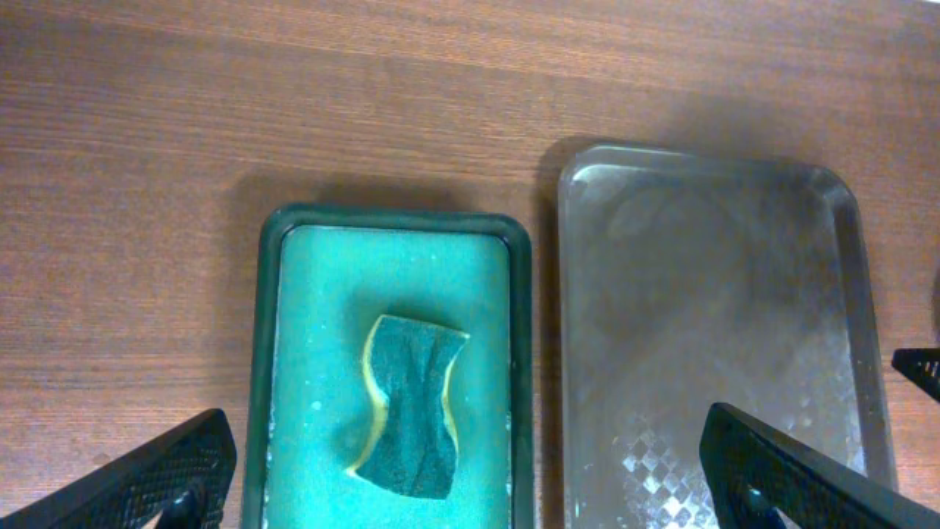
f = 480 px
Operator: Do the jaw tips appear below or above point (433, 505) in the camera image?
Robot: above
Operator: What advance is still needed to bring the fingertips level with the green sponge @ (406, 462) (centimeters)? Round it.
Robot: 16
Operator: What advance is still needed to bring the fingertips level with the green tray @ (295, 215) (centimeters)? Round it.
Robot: 25
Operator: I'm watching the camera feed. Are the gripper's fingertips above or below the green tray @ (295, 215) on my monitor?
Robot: below
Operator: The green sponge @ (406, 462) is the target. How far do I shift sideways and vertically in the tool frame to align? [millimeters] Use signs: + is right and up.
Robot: (-44, -186)
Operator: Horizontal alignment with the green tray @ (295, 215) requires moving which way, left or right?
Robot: left
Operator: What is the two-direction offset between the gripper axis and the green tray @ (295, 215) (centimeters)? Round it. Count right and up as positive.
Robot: (-13, -4)
